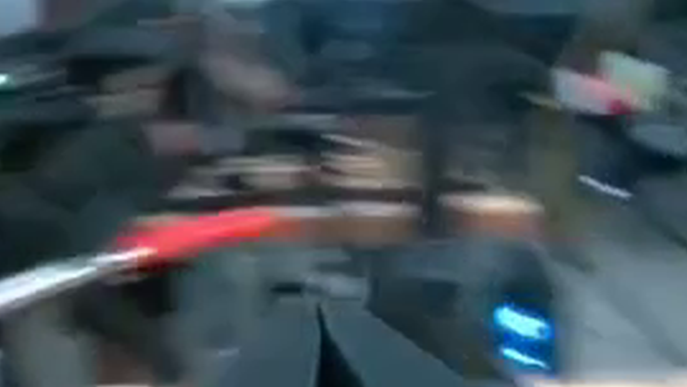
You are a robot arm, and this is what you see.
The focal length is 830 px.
What distance is the point at <675, 24> from the camera at? -> 380cm
Please estimate how far the point at <675, 24> lies from the point at <675, 29>. -> 2cm
Estimate the true distance between the point at <19, 385> and the point at <326, 362>. -> 63cm
Need depth of the point at <19, 385> from the camera. -> 65cm
Say whether the point at <326, 362> sits closer to the lens than the point at <675, 29> does. True or false? -> True
